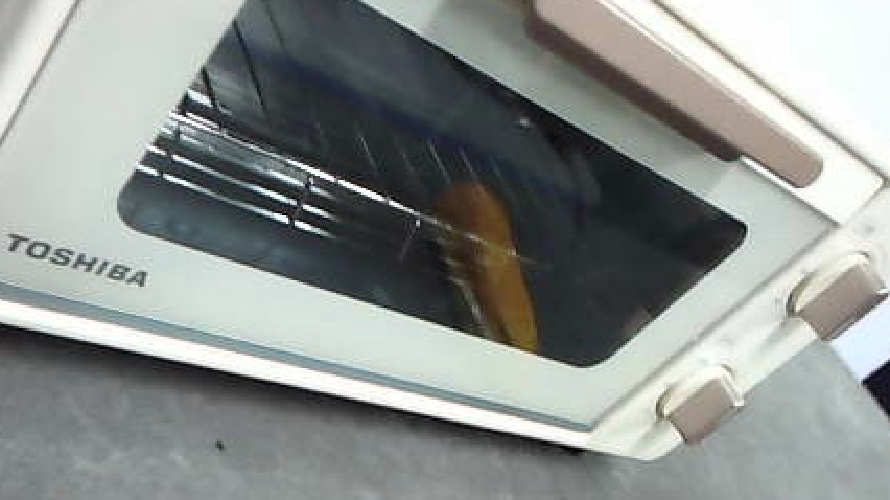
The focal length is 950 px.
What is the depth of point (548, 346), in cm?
37.9
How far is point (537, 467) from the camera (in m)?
0.463
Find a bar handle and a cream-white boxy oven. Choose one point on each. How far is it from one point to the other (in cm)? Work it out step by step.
Bar handle: at (575, 21), depth: about 22.1 cm
Cream-white boxy oven: at (333, 124), depth: about 25.9 cm
Offset in the image plane: about 6.1 cm
Depth offset = 25.9 - 22.1 = 3.8 cm
Straight-line distance = sqrt(offset in the image plane^2 + depth offset^2) = sqrt(6.1^2 + 3.8^2) = 7.2 cm
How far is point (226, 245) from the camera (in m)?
0.282
